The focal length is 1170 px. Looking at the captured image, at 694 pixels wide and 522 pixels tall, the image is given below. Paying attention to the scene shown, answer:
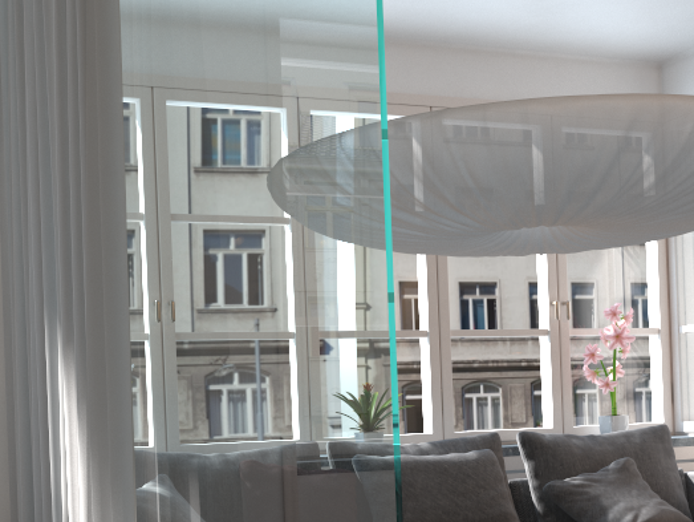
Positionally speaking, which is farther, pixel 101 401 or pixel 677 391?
pixel 677 391

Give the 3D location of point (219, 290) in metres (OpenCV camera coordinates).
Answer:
(-0.22, 0.05, 2.06)

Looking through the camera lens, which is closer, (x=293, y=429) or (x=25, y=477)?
(x=293, y=429)

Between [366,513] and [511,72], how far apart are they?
487cm

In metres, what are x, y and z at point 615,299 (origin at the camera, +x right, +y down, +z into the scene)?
(12.22, 1.79, 53.98)

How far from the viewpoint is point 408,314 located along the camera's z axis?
5528 centimetres

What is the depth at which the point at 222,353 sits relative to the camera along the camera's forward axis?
2.05 metres

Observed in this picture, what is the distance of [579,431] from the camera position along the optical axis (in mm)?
5989

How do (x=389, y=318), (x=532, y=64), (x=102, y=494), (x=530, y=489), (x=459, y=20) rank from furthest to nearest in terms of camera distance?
(x=532, y=64) > (x=459, y=20) > (x=530, y=489) > (x=102, y=494) > (x=389, y=318)

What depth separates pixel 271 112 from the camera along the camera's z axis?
1820mm

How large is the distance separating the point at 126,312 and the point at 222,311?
425 mm

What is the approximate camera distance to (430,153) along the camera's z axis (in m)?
2.69

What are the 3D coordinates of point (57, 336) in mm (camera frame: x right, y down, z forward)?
(-738, 192, 2982)

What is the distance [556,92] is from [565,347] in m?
1.31

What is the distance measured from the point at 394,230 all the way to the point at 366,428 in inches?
65.3

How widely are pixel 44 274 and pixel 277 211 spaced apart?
140 cm

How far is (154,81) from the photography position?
248 cm

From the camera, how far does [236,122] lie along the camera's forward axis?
198 cm

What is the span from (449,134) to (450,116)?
0.04 meters

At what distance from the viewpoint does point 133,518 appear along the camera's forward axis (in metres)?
2.34

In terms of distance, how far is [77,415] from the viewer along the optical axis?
2.62 meters

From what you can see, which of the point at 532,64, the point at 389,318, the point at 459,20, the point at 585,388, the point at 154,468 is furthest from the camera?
the point at 585,388

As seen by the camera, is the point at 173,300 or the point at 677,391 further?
the point at 677,391
